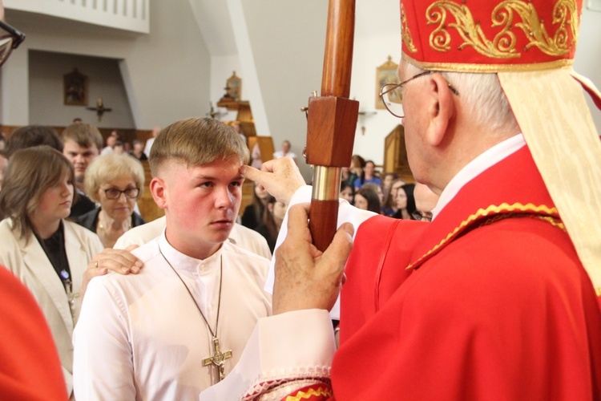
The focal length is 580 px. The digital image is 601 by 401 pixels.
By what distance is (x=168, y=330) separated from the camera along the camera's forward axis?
1.88m

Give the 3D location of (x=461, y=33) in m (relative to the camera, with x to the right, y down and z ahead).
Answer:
(0.34, -0.35, 1.21)

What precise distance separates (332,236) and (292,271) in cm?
13

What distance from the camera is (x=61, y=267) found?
332 centimetres

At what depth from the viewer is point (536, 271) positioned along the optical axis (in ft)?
3.26

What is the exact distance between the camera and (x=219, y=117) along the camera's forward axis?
19.7 metres

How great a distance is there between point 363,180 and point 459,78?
9520 mm

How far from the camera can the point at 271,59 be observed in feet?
37.3

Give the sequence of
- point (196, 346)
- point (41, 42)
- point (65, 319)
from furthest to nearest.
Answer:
1. point (41, 42)
2. point (65, 319)
3. point (196, 346)

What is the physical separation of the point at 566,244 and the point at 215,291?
4.32ft

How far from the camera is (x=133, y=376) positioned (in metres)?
1.80

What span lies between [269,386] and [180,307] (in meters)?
0.79

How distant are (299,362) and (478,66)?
74 centimetres

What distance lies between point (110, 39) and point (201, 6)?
292cm

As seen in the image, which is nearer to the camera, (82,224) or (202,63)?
(82,224)

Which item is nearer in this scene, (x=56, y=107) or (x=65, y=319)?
(x=65, y=319)

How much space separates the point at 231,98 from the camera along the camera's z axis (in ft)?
59.9

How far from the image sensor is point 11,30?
1.27 m

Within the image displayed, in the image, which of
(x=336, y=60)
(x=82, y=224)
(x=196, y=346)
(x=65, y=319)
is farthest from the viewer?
(x=82, y=224)

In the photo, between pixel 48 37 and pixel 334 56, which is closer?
pixel 334 56

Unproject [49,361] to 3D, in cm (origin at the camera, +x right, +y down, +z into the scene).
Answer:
(-45, 29, 103)

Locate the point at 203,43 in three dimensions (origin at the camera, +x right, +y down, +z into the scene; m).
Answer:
(-3.18, -5.11, 18.84)

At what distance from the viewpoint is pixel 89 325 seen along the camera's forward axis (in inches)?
69.7
